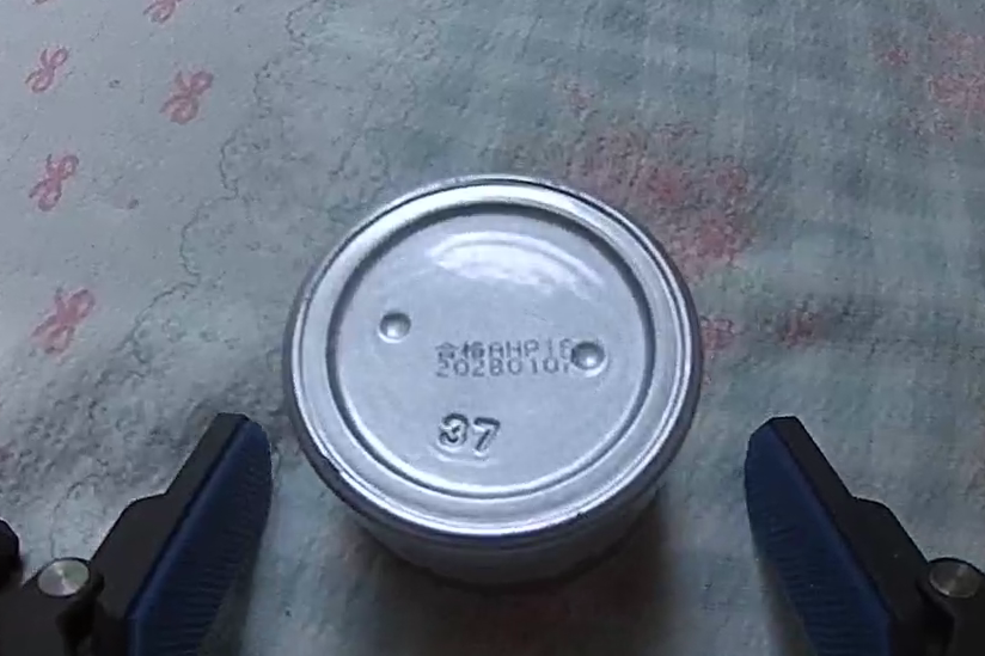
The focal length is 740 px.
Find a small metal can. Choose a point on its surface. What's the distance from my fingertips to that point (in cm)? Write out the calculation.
Where the fingertips would meet: at (506, 432), depth ≈ 12.9 cm
Small metal can: at (493, 381), depth ≈ 8.6 cm
Ahead = object depth - fingertip depth = 8.6 - 12.9 = -4.3 cm
Right of the fingertips ≈ -0.2 cm
Down from the fingertips ≈ -1.8 cm
Total distance = sqrt(ahead^2 + right^2 + down^2) = sqrt((-4.3)^2 + (-0.2)^2 + (-1.8)^2) = 4.7 cm
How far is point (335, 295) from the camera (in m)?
0.091
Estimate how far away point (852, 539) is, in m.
0.077
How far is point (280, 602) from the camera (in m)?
0.099
